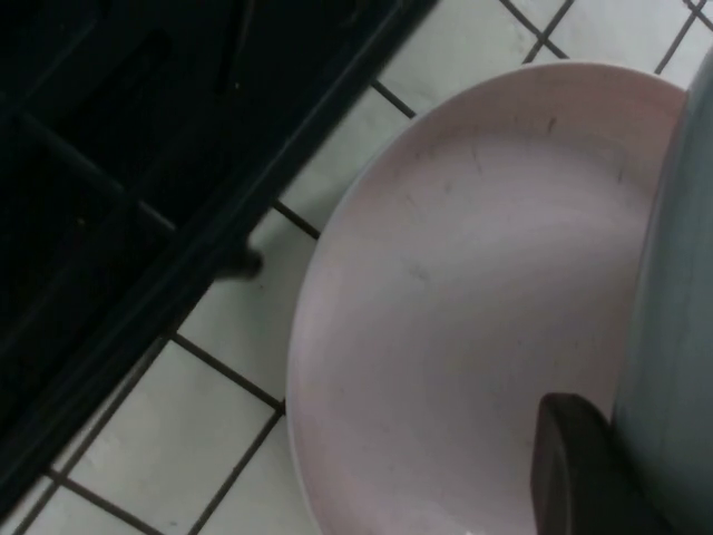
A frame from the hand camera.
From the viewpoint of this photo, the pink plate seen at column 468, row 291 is 22 cm away.
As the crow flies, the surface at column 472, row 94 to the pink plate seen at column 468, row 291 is 6 cm.
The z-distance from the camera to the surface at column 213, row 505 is 20 cm.
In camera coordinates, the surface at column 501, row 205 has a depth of 23 cm.
